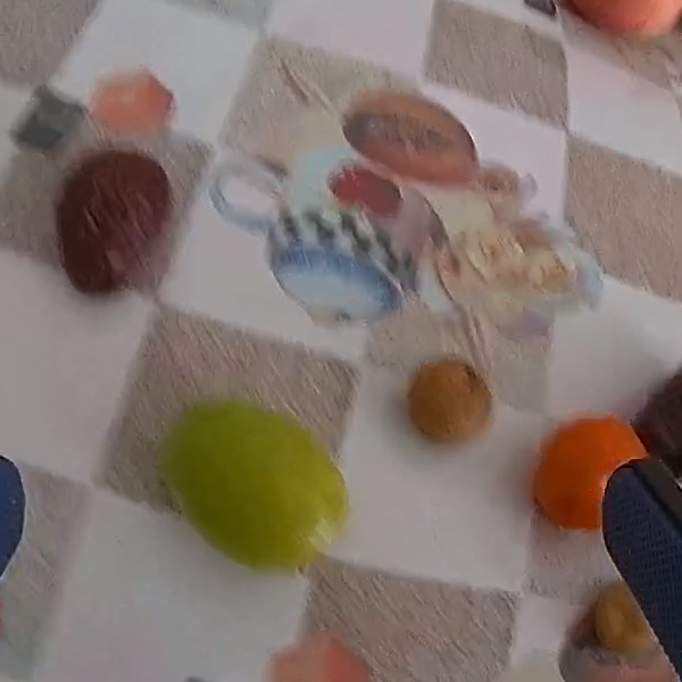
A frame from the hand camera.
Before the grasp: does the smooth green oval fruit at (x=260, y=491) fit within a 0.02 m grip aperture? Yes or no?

no

